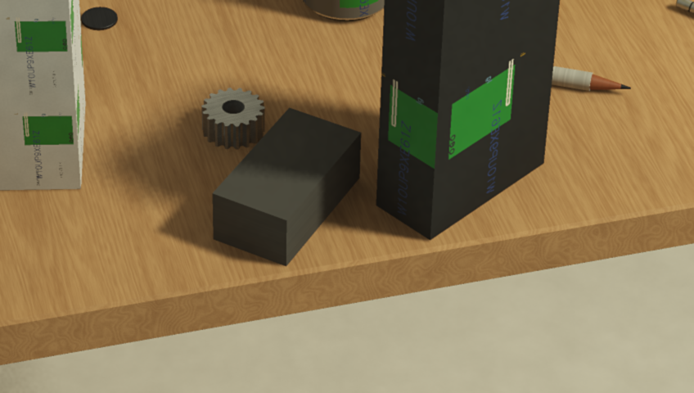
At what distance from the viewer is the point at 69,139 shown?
4.056 ft

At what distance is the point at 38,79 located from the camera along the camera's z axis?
1.210 metres

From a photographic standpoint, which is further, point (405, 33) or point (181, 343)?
point (181, 343)

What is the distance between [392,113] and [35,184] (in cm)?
19.6

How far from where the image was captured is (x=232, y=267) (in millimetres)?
1215

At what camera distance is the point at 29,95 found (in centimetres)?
121.6

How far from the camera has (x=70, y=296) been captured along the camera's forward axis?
3.921 feet

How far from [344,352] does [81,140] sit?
45.81 inches

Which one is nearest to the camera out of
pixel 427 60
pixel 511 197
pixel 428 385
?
pixel 427 60

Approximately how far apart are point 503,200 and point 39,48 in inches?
10.12

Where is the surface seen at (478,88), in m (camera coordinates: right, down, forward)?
(0.066, -0.054, 1.196)

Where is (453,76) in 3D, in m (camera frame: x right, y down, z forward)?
(0.053, -0.059, 1.173)

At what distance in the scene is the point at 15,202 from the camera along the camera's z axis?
1.250m

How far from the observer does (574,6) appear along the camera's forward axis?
139.6 cm

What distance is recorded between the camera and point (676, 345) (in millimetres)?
2428

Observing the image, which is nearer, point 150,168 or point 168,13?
point 150,168

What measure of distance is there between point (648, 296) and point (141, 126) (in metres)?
1.265
